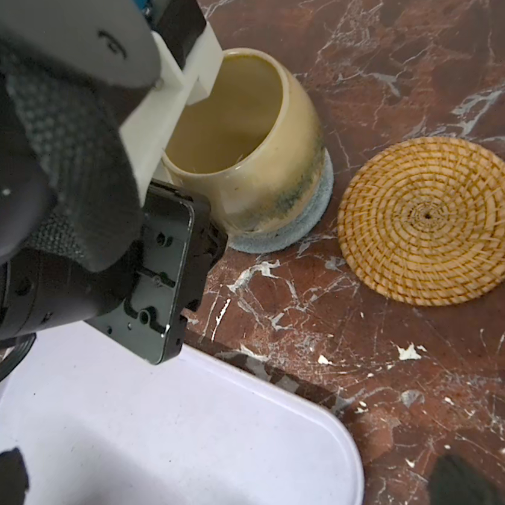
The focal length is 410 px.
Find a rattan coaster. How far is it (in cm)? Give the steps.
Pixel: (435, 214)
Edge pixels: (433, 137), (433, 305)
Size in the image = 305 − 137 = 168 px
Actual size ≈ 10.4 cm
Depth = focal length × actual size / size in the image = 410 × 10.4 / 168 = 25.4 cm
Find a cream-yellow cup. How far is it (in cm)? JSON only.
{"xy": [255, 181], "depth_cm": 22.4}
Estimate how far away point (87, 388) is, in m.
0.329
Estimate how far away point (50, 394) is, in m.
0.342
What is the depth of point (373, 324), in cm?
25.3
